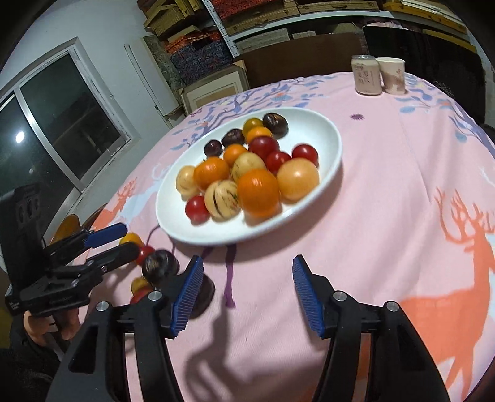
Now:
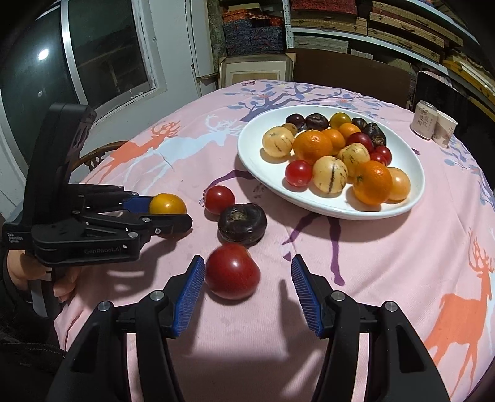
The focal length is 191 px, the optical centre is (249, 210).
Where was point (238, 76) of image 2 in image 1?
[201, 101]
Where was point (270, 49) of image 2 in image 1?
[220, 64]
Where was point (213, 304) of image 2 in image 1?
hidden
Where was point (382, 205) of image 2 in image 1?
[283, 207]
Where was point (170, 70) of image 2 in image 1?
[136, 118]
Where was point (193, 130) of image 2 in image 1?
[143, 185]
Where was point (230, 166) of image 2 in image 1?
hidden
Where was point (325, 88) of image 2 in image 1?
[264, 88]
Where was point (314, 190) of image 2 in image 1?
[214, 219]
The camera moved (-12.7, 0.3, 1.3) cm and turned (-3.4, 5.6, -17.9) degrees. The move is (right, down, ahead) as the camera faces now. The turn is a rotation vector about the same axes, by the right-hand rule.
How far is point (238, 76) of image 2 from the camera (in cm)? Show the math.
Same point in image 1: (201, 101)
Lens distortion: too large to triangulate
Estimated depth ≈ 125.2 cm
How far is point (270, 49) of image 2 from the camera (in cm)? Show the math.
Same point in image 1: (220, 64)
Lens distortion: too large to triangulate
Estimated depth ≈ 110.1 cm
